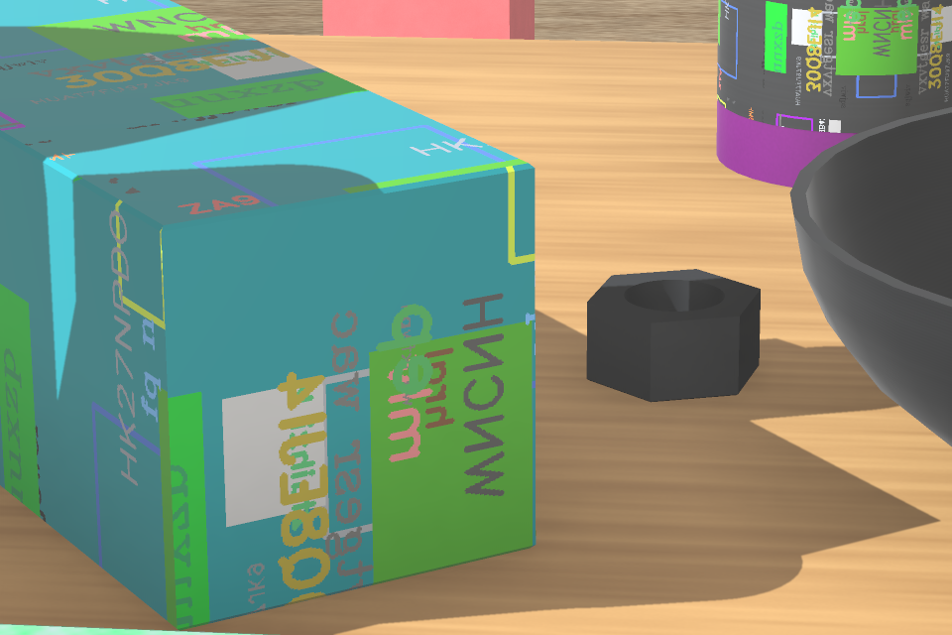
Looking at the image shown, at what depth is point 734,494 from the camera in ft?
2.042

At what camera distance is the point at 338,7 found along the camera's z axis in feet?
8.619

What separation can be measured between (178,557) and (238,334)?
0.130 ft

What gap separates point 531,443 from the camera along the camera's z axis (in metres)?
0.591

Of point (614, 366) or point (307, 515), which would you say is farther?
point (614, 366)

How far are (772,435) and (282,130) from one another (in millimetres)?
122

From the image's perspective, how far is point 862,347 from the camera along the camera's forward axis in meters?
0.598

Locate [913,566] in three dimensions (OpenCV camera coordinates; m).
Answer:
(0.078, 0.044, 0.589)

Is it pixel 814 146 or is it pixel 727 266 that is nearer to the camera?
pixel 727 266

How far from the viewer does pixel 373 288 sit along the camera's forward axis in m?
0.565

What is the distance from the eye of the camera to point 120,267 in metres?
0.559

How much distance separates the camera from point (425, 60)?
93.8 cm

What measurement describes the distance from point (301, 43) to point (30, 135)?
1.205ft

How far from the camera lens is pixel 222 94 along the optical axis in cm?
62.1

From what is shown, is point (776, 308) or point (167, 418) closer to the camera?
point (167, 418)

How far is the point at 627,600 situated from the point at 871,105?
0.258 meters

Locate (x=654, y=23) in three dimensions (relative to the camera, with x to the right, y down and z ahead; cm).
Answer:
(25.0, -41.3, 465.6)
